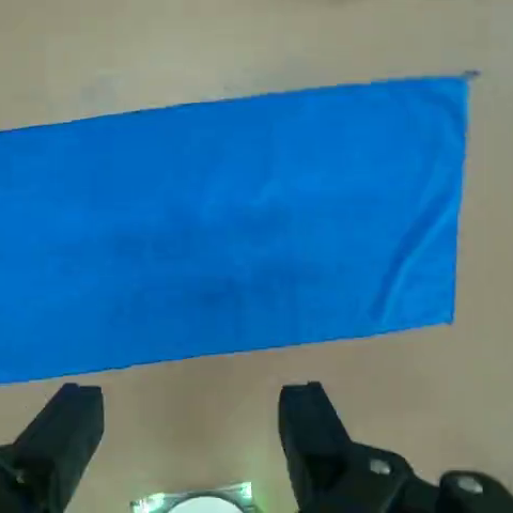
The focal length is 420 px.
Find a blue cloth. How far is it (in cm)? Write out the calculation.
Position in the image: (115, 241)
Edge pixels: (174, 107), (207, 354)
Size in the image = sqrt((207 - 174)**2 + (354 - 107)**2) = 249 px
Physical size ~ 34.1 cm
Depth = focal length * physical size / size in the image = 420 * 34.1 / 249 = 57.5 cm
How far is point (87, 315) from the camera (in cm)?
58.0
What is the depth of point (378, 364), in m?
0.62
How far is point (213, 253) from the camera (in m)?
0.56
